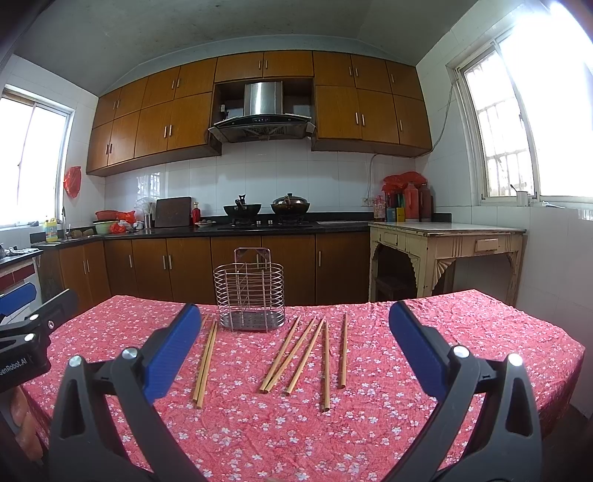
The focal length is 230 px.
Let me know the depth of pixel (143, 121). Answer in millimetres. 1562
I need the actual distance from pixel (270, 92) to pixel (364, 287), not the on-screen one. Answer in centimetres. 177.2
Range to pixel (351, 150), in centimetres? 194.2
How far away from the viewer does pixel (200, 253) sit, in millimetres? 1532
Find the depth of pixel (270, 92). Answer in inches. 64.7
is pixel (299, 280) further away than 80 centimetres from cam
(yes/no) yes
